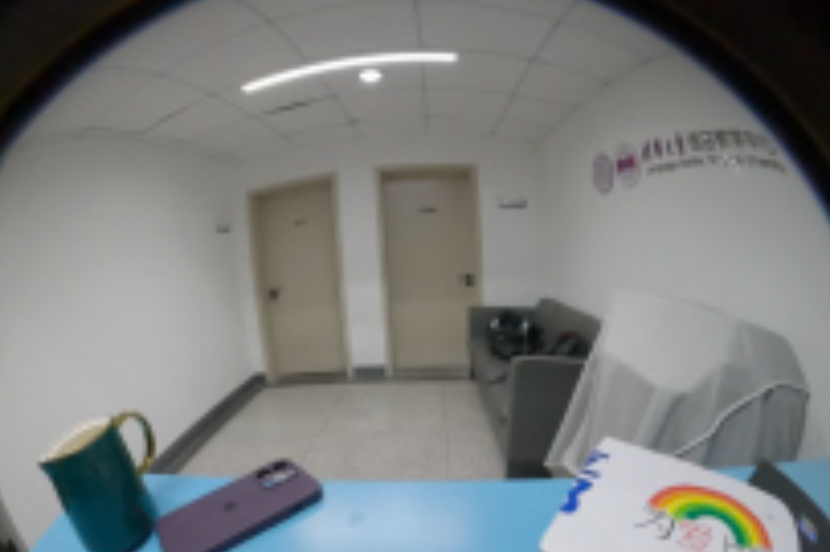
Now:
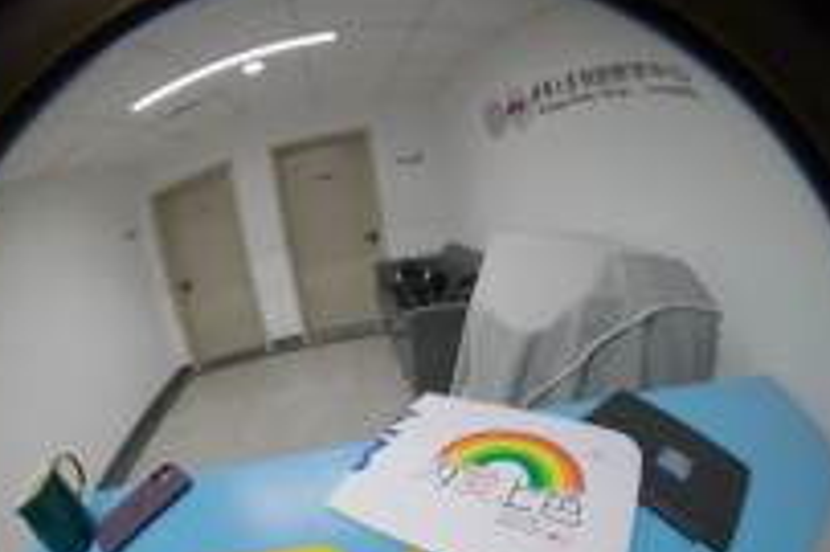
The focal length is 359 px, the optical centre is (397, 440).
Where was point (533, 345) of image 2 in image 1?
[675, 406]
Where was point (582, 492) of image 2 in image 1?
[771, 551]
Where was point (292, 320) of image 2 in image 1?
[377, 351]
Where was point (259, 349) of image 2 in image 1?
[339, 374]
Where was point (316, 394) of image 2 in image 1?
[396, 429]
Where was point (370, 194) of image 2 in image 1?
[471, 235]
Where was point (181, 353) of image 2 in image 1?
[258, 361]
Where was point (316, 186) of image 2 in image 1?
[419, 218]
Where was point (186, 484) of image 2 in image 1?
[314, 493]
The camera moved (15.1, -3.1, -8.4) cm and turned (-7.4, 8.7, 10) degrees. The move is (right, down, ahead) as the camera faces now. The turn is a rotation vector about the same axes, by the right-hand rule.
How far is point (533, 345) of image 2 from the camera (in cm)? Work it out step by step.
Match in image 1: (675, 406)
Lens distortion: too large to triangulate
Estimated depth ≈ 66.0 cm
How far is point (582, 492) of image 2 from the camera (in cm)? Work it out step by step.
Match in image 1: (771, 551)
Lens distortion: too large to triangulate
Estimated depth ≈ 30.2 cm
